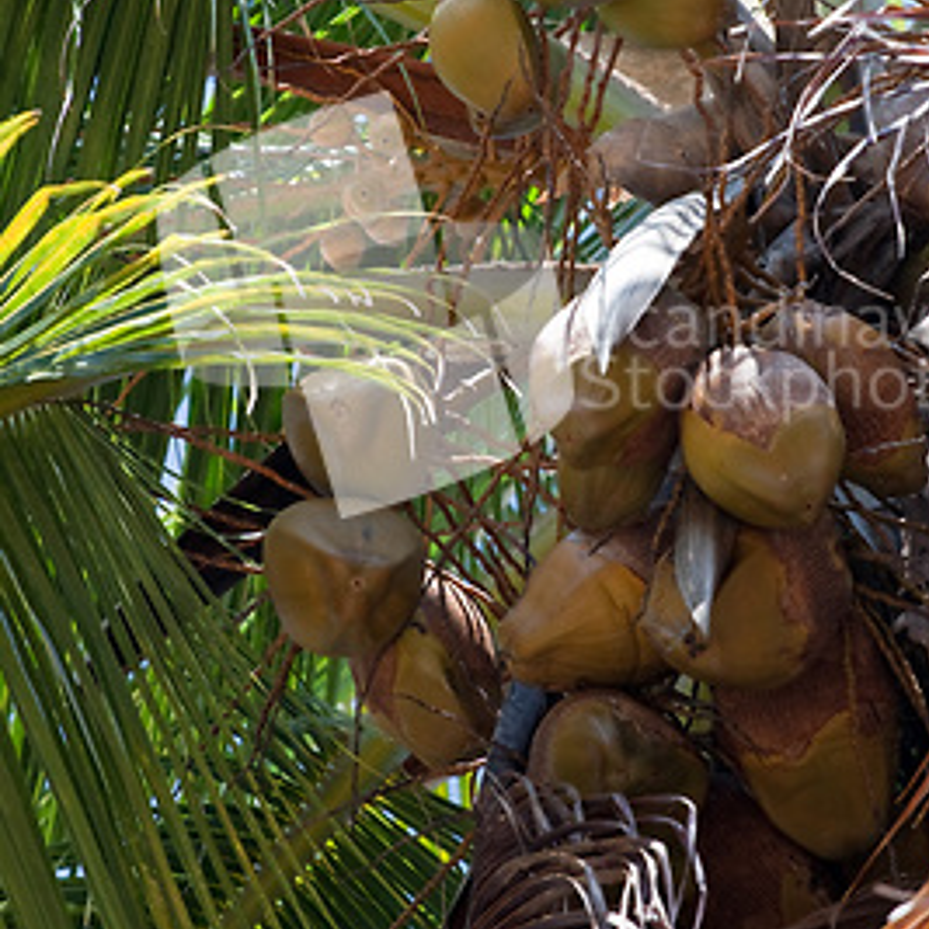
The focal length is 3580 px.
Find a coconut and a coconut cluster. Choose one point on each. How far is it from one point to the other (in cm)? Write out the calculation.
Coconut: pixel (819, 746), depth ≈ 357.0 cm
Coconut cluster: pixel (634, 579), depth ≈ 360.9 cm
Offset in the image plane ≈ 24.5 cm
Depth offset = 360.9 - 357.0 = 3.9 cm
Distance = √(offset in the image plane² + depth offset²) = √(24.5² + 3.9²) = 24.8 cm
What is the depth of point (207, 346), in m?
3.543
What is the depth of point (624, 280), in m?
3.509
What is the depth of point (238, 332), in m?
3.534
